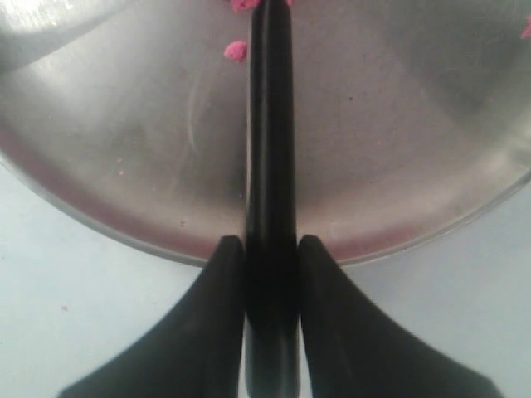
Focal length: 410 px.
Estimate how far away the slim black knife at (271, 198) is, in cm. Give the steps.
Real span: about 1.5 cm
Edge pixels: (247, 199), (295, 198)
Span in pixels = sqrt((295 - 247)^2 + (199 - 198)^2) = 48 px
Depth = focal length * real span / span in pixels = 410 * 1.5 / 48 = 12.8 cm
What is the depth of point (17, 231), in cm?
16.5
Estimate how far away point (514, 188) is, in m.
0.162
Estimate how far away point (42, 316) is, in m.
0.169
